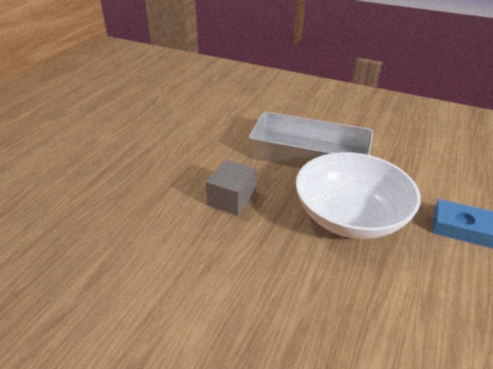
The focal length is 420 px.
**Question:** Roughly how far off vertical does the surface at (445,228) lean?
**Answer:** 0°

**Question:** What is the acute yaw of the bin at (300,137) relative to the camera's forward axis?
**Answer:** 72°

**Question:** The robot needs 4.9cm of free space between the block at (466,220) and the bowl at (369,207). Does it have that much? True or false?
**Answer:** False

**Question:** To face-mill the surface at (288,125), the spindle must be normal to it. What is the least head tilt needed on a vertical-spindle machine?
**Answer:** 90°

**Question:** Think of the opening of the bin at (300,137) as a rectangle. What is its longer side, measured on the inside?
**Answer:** 16.7cm

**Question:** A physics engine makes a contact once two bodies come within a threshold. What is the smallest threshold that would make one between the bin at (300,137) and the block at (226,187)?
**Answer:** 6.7cm

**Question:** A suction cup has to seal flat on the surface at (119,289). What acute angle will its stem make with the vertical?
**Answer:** 0°

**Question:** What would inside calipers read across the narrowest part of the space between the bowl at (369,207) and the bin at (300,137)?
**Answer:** 0.8cm

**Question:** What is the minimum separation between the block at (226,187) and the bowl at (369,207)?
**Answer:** 5.6cm

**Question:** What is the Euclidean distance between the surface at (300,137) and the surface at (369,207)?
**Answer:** 18.2cm

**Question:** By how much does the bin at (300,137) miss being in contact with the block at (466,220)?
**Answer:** 10.0cm

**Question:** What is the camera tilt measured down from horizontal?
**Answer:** 39°

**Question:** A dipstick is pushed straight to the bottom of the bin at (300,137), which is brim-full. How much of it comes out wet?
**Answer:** 3.3cm

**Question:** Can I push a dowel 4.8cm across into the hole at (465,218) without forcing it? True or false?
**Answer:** False

